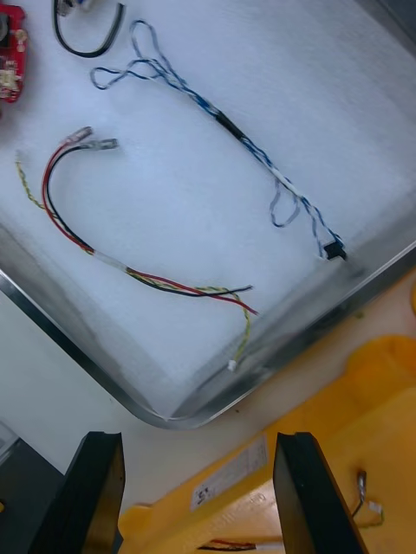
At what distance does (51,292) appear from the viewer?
233mm

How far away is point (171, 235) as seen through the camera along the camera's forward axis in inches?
8.44

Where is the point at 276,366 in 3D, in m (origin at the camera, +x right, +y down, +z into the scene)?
(0.044, 0.052, 0.197)

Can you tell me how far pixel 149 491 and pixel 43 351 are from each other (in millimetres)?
149

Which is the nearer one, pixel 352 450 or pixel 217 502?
pixel 217 502

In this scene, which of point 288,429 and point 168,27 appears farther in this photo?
point 288,429

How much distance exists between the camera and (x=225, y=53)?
0.181 meters

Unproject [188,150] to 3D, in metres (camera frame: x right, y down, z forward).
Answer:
(-0.007, -0.074, 0.199)

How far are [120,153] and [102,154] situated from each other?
0.012m

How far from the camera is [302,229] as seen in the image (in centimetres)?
19.9

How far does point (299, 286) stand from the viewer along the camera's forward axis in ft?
0.681

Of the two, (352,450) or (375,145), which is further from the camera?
(352,450)

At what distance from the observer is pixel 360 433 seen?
19.4 cm

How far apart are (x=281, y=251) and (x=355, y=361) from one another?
0.289ft

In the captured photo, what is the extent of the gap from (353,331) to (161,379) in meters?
0.133

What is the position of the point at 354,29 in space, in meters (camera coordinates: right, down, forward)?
(0.077, -0.123, 0.169)

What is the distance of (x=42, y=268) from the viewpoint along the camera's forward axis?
237 millimetres

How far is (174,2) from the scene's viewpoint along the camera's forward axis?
0.179 m

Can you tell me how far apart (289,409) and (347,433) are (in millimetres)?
57

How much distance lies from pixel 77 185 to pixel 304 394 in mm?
206

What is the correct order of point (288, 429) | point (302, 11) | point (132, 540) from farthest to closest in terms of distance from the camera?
point (132, 540) → point (288, 429) → point (302, 11)

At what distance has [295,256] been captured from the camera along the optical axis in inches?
8.01

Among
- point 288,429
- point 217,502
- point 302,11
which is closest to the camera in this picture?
point 302,11
